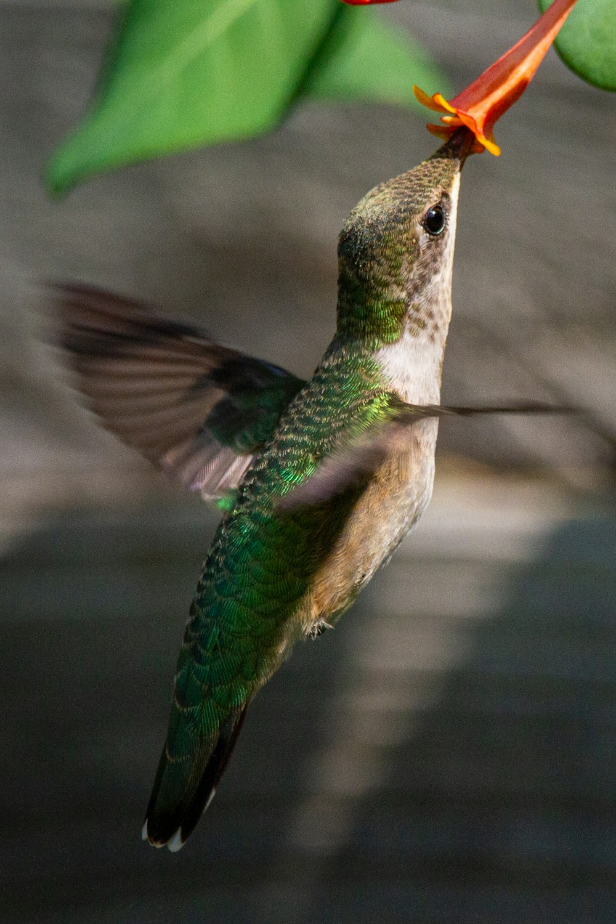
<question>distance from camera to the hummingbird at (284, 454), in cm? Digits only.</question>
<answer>16.5</answer>
